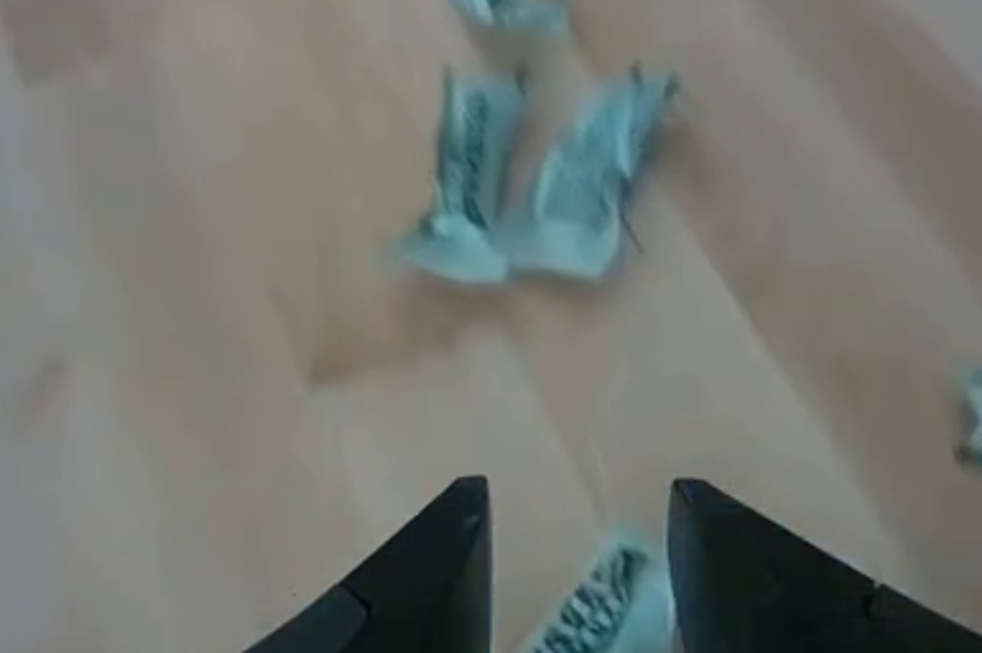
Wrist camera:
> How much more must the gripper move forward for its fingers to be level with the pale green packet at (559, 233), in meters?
0.078
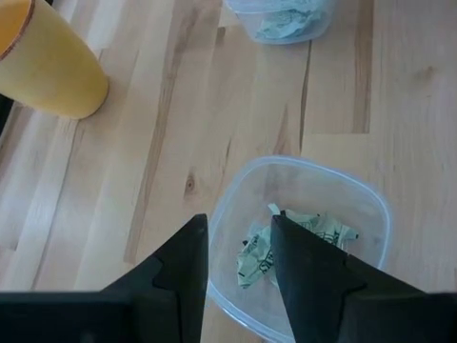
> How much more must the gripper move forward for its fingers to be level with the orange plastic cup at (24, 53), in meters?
0.151
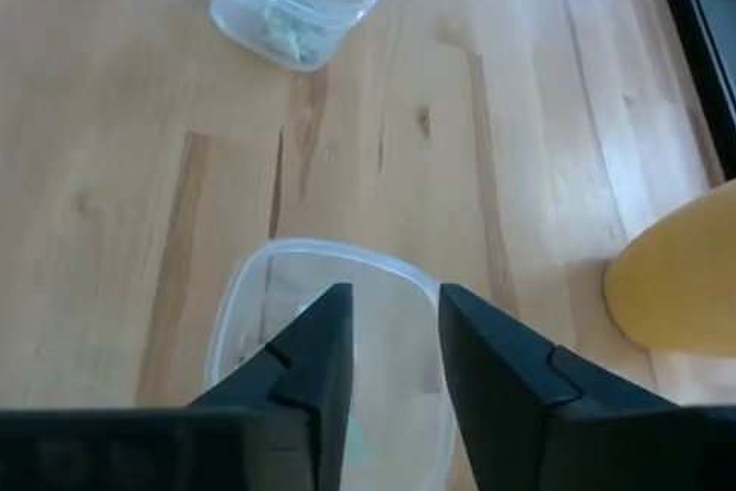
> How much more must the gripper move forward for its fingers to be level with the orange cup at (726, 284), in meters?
0.101
